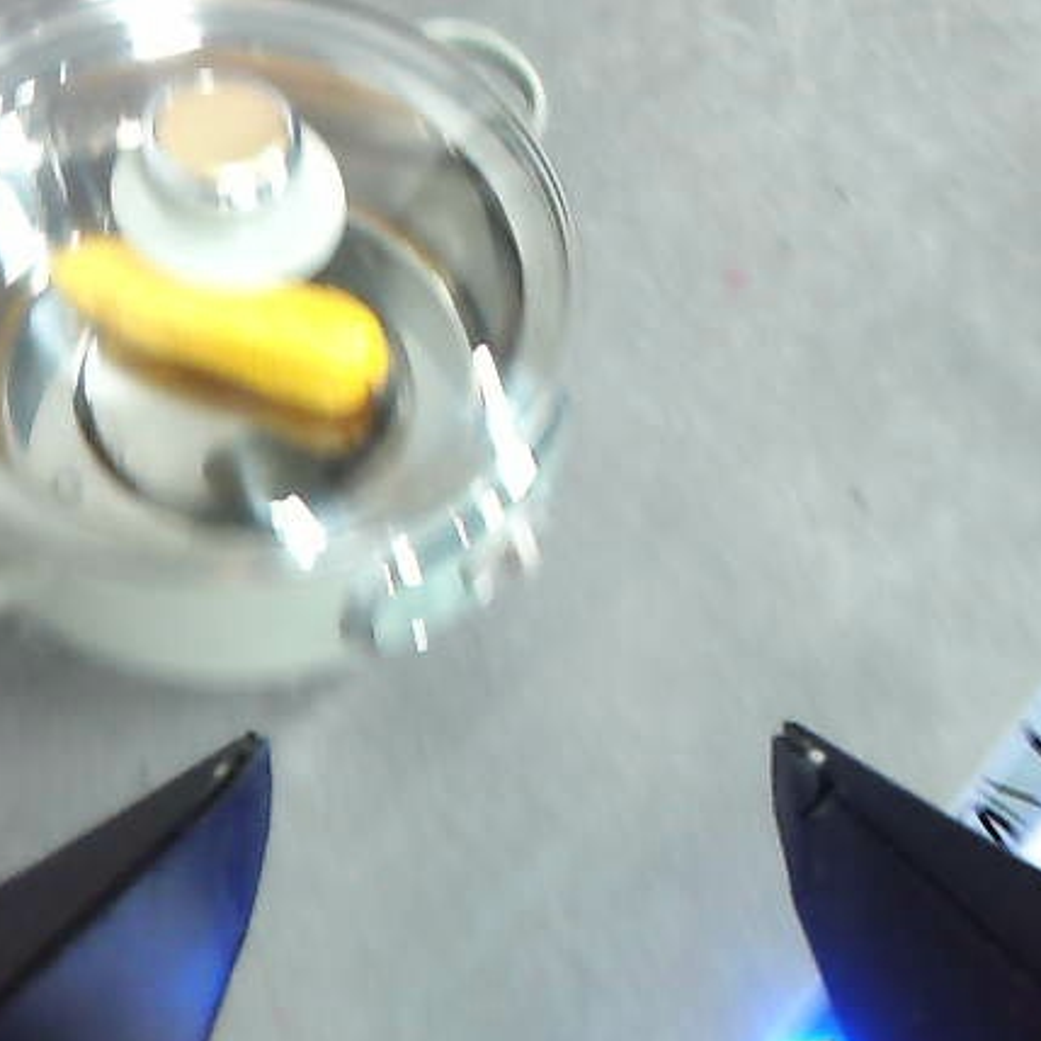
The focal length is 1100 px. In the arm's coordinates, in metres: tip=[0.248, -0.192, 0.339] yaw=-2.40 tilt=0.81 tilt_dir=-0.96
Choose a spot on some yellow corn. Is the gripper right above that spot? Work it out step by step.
Yellow corn: pixel (234, 338)
Spot straight below the gripper: (413, 972)
Offset right in the image ~ -0.080 m
Offset up in the image ~ 0.220 m
Image right, in the arm's axes = (cos(yaw), sin(yaw)) = (cos(-2.40), sin(-2.40)) = (-0.737, -0.675)
Image up, in the arm's axes = (-sin(yaw), cos(yaw)) = (0.675, -0.737)
Move = offset right * image right + offset up * image up = -0.080 * (-0.737, -0.675) + 0.220 * (0.675, -0.737) = (0.207, -0.108) m
Target = tip + move = (0.248, -0.192) + (0.207, -0.108) = (0.455, -0.300) m
Distance to move = sqrt(0.207**2 + (-0.108)**2) = 0.233 m
Lined up (within 0.02 m)? 0.233 >= 0.02, so no
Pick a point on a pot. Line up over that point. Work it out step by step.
Pot: pixel (192, 617)
Spot straight below the gripper: (413, 972)
Offset right in the image ~ -0.080 m
Offset up in the image ~ 0.102 m
Image right, in the arm's axes = (cos(yaw), sin(yaw)) = (cos(-2.40), sin(-2.40)) = (-0.737, -0.675)
Image up, in the arm's axes = (-sin(yaw), cos(yaw)) = (0.675, -0.737)
Move = offset right * image right + offset up * image up = -0.080 * (-0.737, -0.675) + 0.102 * (0.675, -0.737) = (0.128, -0.021) m
Target = tip + move = (0.248, -0.192) + (0.128, -0.021) = (0.376, -0.213) m
Distance to move = sqrt(0.128**2 + (-0.021)**2) = 0.130 m
Lined up to begin with (within 0.02 m)? 0.130 >= 0.02, so no
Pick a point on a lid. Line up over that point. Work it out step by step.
Lid: pixel (217, 163)
Spot straight below the gripper: (413, 972)
Offset right in the image ~ -0.072 m
Offset up in the image ~ 0.204 m
Image right, in the arm's axes = (cos(yaw), sin(yaw)) = (cos(-2.40), sin(-2.40)) = (-0.737, -0.675)
Image up, in the arm's axes = (-sin(yaw), cos(yaw)) = (0.675, -0.737)
Move = offset right * image right + offset up * image up = -0.072 * (-0.737, -0.675) + 0.204 * (0.675, -0.737) = (0.191, -0.102) m
Target = tip + move = (0.248, -0.192) + (0.191, -0.102) = (0.439, -0.294) m
Distance to move = sqrt(0.191**2 + (-0.102)**2) = 0.217 m
Lined up to begin with (within 0.02 m)? 0.217 >= 0.02, so no
